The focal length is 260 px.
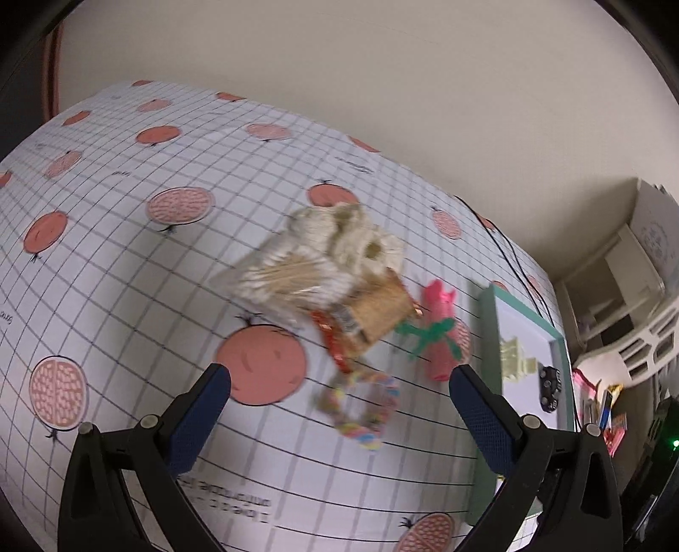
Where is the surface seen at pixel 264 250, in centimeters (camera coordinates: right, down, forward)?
(-6.8, -3.8, 23.1)

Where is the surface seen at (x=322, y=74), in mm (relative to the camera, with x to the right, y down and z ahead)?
(-30, -410, 365)

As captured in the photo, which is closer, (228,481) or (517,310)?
(228,481)

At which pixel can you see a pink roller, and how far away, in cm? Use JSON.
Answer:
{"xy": [441, 345], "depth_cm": 22.5}

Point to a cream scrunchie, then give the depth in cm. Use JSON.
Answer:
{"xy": [340, 238], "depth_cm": 23.0}

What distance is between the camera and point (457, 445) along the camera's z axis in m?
0.20

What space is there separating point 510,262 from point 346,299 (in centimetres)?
40.9

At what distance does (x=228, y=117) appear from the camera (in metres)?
0.34

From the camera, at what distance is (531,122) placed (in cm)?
31.6

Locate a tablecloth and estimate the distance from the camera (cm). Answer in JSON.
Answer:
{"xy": [127, 255], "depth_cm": 17.3}

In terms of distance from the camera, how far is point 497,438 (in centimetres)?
6.4

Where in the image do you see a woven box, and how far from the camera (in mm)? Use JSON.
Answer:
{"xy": [374, 314], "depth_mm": 205}

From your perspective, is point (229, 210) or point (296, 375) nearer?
point (296, 375)

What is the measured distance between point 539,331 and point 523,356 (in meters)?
0.14

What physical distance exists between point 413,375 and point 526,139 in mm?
499

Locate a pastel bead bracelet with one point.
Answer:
(361,408)

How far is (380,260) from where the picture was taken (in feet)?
0.81

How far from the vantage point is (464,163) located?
0.44 m

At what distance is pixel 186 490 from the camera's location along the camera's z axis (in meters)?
0.11

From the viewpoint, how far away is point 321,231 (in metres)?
0.24

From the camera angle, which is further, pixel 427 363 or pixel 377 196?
pixel 377 196

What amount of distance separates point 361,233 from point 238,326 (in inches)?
5.21
